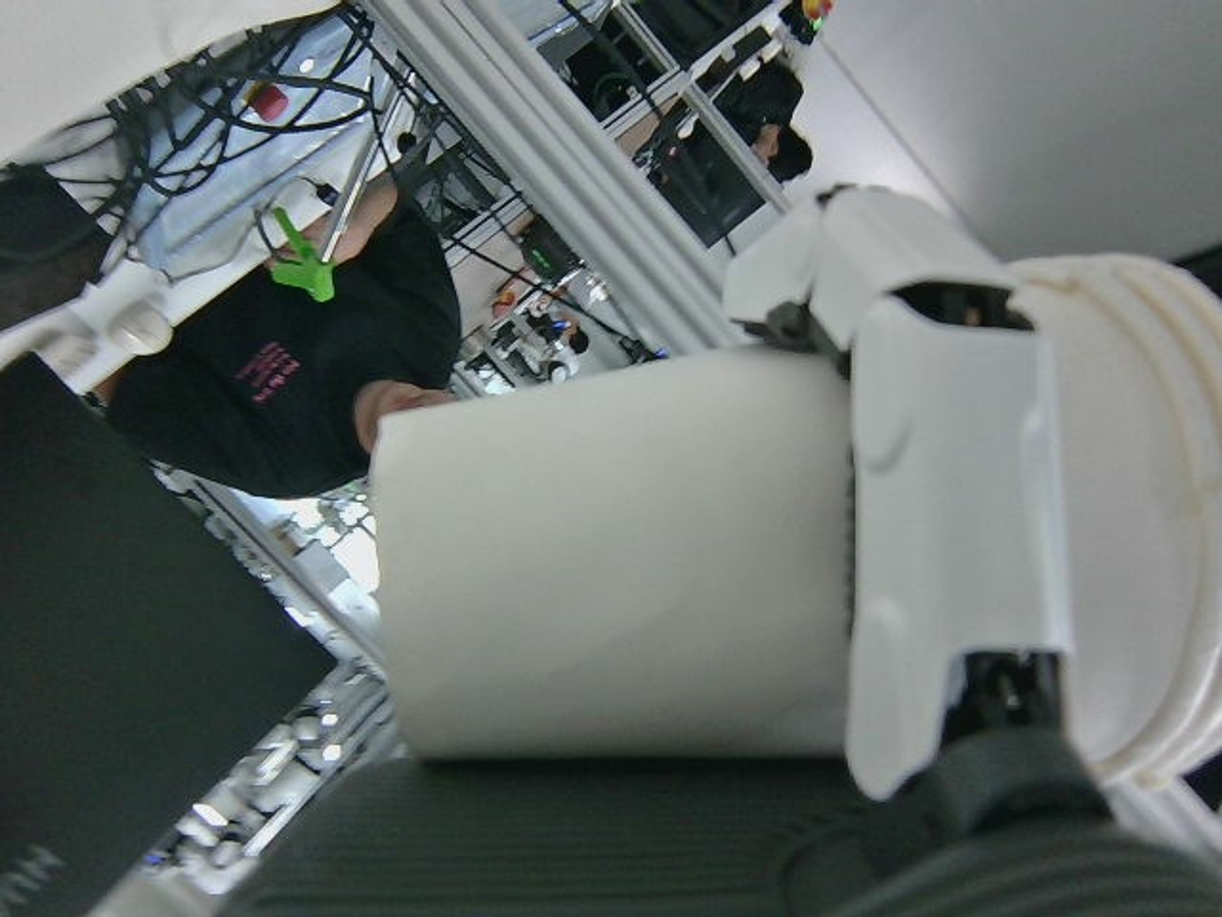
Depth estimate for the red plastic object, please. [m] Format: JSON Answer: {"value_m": 0.705}
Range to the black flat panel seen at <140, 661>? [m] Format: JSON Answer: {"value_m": 0.602}
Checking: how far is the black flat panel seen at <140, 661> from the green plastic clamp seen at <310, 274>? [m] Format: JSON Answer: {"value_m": 0.564}
